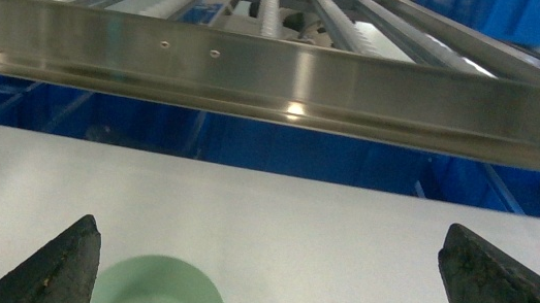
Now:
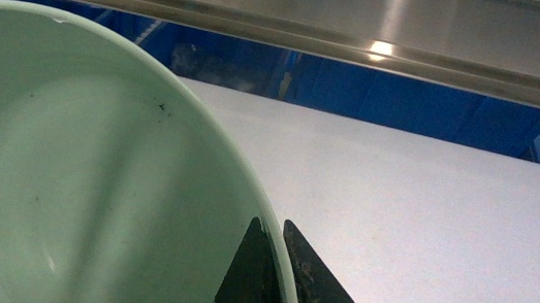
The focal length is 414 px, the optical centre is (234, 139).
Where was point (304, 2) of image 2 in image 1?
[193, 65]
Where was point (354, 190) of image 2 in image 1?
[251, 229]
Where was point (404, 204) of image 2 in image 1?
[295, 238]
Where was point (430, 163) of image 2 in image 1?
[317, 203]
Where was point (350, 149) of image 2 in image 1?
[247, 195]
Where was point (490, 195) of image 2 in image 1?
[370, 226]
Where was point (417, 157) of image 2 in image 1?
[306, 198]
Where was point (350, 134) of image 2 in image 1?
[247, 182]
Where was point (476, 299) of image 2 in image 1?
out of view
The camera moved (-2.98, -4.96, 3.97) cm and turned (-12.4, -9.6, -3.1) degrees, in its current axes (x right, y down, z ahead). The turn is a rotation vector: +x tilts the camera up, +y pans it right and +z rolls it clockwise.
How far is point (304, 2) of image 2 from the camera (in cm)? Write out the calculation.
Match in image 1: (193, 65)
Lens distortion: small
Without the rotation = (193, 65) rotated by (12.4, 9.6, 3.1) degrees = (269, -33)
Shift in x = 269 - 304 = -35 px
Pixels from centre = 269 - 234 = 35 px
Depth = (focal length * move right - pixels from centre * move ahead) / shift = (414 * (-2.98) - 35 * 3.97) / (-35) = (-1233.72 - 138.95) / (-35) = -1372.67 / (-35) = 39.2 cm
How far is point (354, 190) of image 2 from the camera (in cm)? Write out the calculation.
Match in image 1: (251, 229)
Lens distortion: small
Without the rotation = (251, 229) rotated by (12.4, 9.6, 3.1) degrees = (318, 141)
Shift in y = 141 - 190 = -49 px
Pixels from centre = 141 - 139 = 2 px
Depth = (focal length * move down - pixels from centre * move ahead) / shift = (414 * (-4.96) - 2 * 3.97) / (-49) = (-2053.44 - 7.94) / (-49) = -2061.38 / (-49) = 42.1 cm
